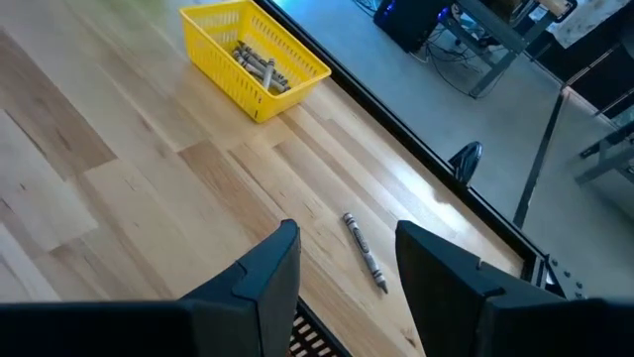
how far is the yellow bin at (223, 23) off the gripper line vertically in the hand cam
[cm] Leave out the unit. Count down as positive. -9.8
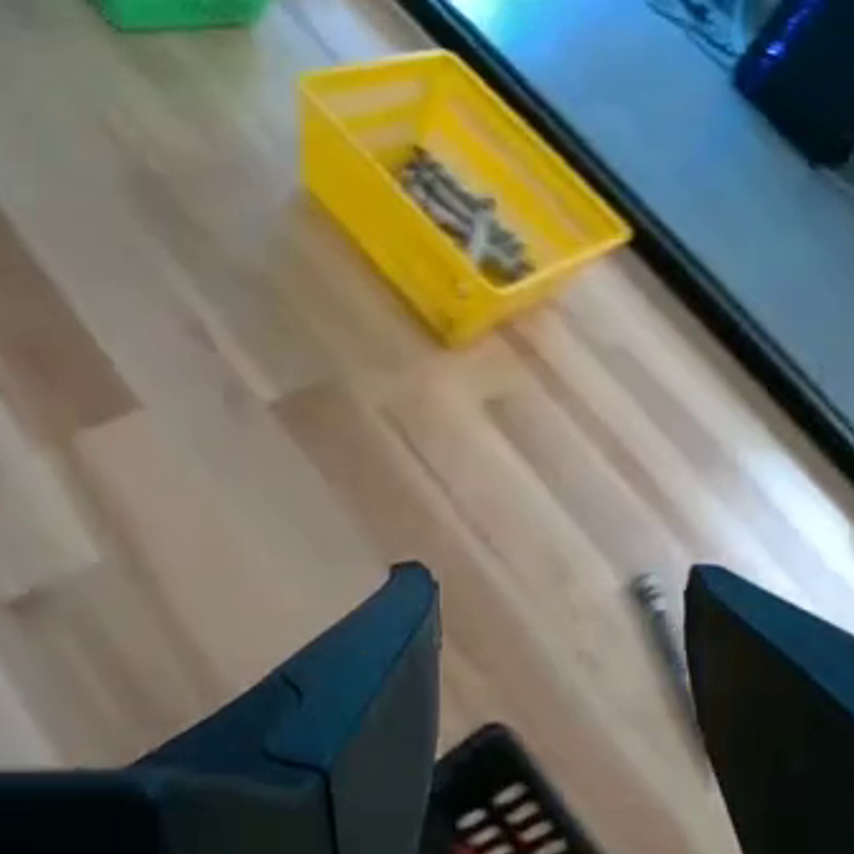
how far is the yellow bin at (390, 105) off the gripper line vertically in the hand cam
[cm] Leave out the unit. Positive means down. -7.9
